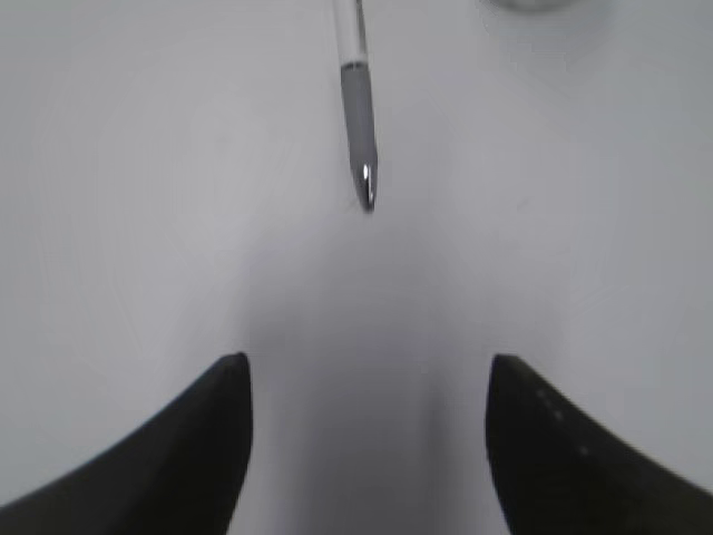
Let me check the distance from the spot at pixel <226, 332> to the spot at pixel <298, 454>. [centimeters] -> ~5.4 centimeters
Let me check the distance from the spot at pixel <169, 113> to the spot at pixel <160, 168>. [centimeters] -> ~2.2 centimeters
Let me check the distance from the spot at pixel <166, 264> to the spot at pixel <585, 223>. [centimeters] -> ~16.5 centimeters
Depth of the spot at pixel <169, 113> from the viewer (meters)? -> ~0.210 meters
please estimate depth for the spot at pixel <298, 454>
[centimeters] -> ~21.0 centimeters
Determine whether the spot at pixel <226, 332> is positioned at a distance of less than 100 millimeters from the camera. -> No
